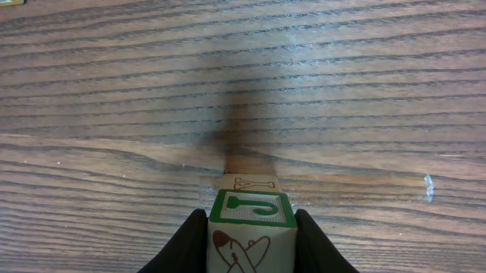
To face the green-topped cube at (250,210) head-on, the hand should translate four millimetres to the right and eight millimetres up.
